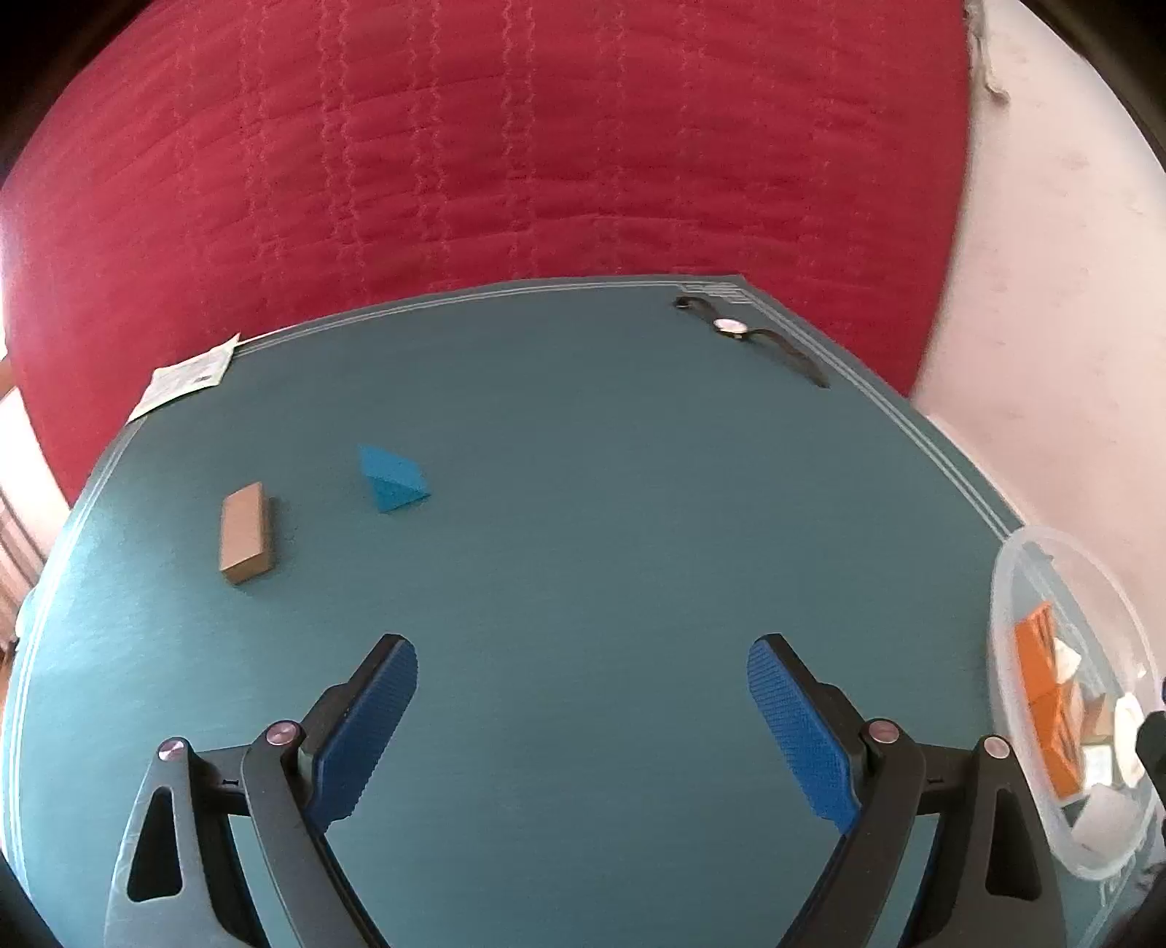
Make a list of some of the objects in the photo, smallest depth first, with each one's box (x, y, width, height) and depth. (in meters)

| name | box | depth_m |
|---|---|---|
| brown wooden block | [219, 482, 54, 103] | 0.178 |
| blue triangular block | [359, 445, 70, 67] | 0.208 |

